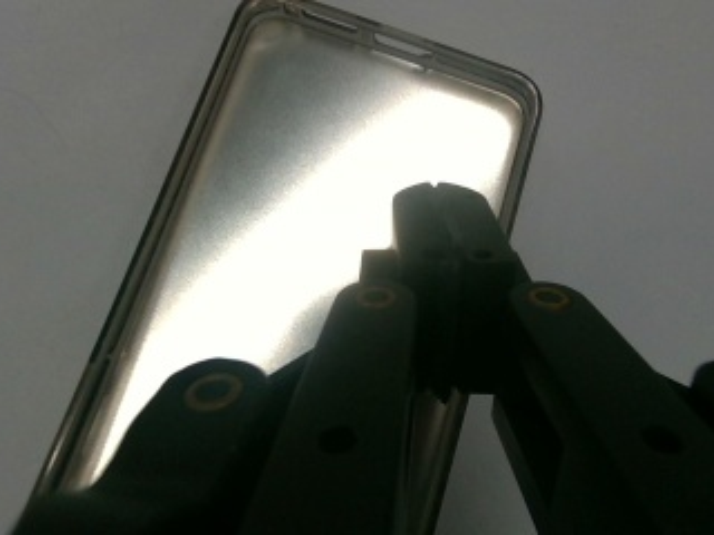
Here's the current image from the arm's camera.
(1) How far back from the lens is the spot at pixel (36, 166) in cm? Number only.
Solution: 12
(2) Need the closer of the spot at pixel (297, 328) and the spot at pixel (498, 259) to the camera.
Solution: spot at pixel (498, 259)
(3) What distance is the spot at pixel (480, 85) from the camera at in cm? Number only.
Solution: 12
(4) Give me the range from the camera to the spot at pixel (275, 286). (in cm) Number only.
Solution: 12
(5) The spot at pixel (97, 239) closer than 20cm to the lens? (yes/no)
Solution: yes
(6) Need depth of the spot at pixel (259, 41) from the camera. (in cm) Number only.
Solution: 12
